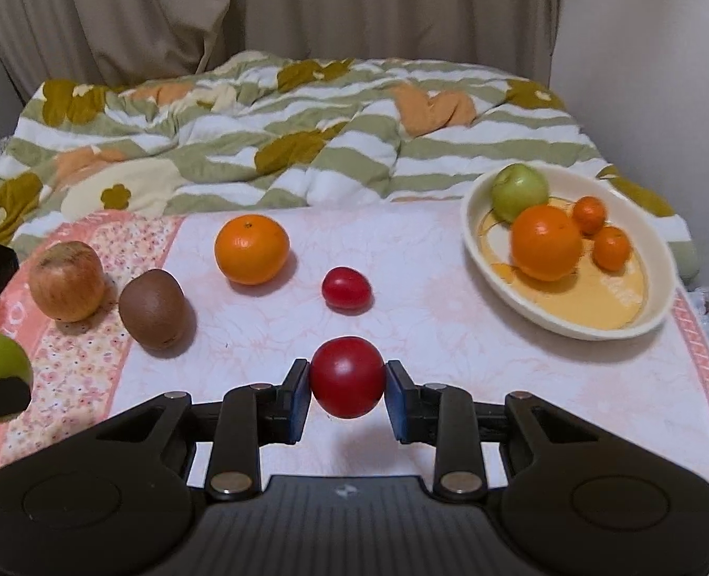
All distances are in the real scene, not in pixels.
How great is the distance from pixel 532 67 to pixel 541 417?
1478 mm

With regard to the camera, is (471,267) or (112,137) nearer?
(471,267)

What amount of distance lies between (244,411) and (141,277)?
0.221 meters

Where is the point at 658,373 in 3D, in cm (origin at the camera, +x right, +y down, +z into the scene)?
(23.3, 6.7, 22.8)

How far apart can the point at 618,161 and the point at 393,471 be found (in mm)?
1060

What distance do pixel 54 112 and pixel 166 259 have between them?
958 millimetres

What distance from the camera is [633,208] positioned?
30.2cm

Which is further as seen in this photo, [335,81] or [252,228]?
[335,81]

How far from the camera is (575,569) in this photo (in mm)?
35

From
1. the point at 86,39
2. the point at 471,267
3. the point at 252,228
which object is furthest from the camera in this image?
the point at 86,39

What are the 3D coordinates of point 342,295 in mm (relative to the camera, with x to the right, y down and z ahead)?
(-8, 5, 272)

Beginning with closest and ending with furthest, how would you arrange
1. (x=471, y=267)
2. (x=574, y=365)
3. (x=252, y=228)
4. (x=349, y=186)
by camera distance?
(x=574, y=365) → (x=252, y=228) → (x=471, y=267) → (x=349, y=186)

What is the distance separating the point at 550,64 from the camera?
3.597ft

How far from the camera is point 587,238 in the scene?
1.034 ft

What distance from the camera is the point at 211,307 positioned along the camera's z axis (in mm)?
289

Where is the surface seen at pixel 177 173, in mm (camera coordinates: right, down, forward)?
(-355, -229, 708)

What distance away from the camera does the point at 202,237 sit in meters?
0.341

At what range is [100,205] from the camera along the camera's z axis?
2.164 ft

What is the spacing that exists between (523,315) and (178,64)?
1.418 meters

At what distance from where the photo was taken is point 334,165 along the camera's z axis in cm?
64.1

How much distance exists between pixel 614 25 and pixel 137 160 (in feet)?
4.063

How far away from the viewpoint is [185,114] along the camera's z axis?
83.7 centimetres

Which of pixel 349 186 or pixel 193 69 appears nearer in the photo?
pixel 349 186
